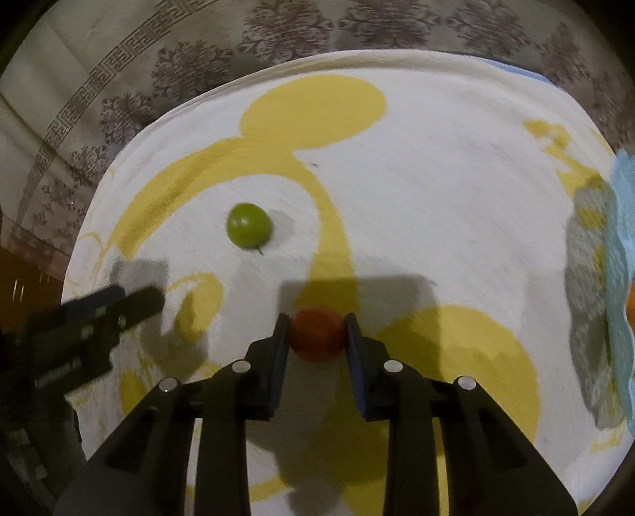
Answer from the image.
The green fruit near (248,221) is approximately 2.7 cm in width.
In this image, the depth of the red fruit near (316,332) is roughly 10.4 cm.
